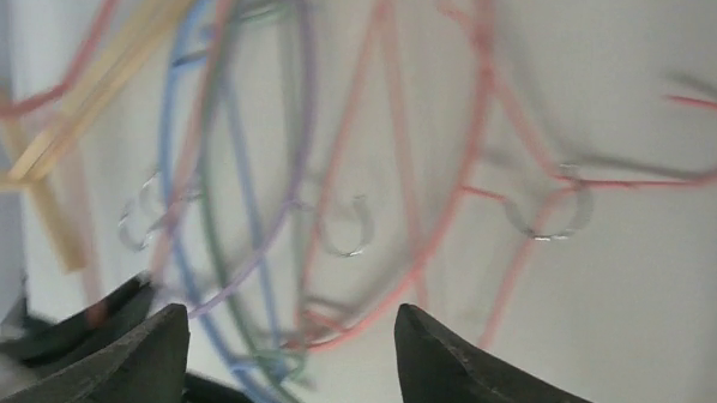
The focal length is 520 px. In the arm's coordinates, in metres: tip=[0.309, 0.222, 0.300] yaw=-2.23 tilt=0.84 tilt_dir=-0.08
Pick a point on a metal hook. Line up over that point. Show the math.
Metal hook: at (570, 169)
Spot straight below the gripper: (491, 206)
Error right in the image ≈ 0.051 m
Error up in the image ≈ 0.029 m
Image right, in the arm's axes = (cos(yaw), sin(yaw)) = (cos(-2.23), sin(-2.23)) = (-0.612, -0.790)
Image up, in the arm's axes = (-sin(yaw), cos(yaw)) = (0.790, -0.612)
Move = error right × image right + error up × image up = 0.051 × (-0.612, -0.790) + 0.029 × (0.790, -0.612) = (-0.008, -0.058) m
Target = tip + move = (0.309, 0.222) + (-0.008, -0.058) = (0.301, 0.164) m
Length of the move = √((-0.008)² + (-0.058)²) = 0.059 m
Lined up before moving (within 0.02 m)? 0.059 ≥ 0.02, so no
